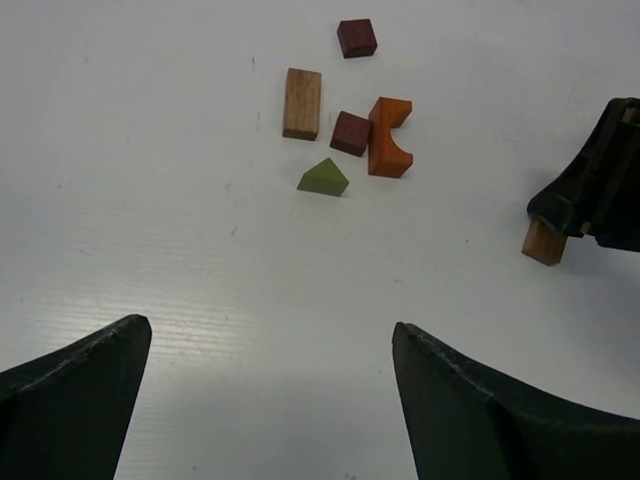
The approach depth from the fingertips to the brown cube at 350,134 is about 258 mm.
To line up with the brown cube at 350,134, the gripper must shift right.
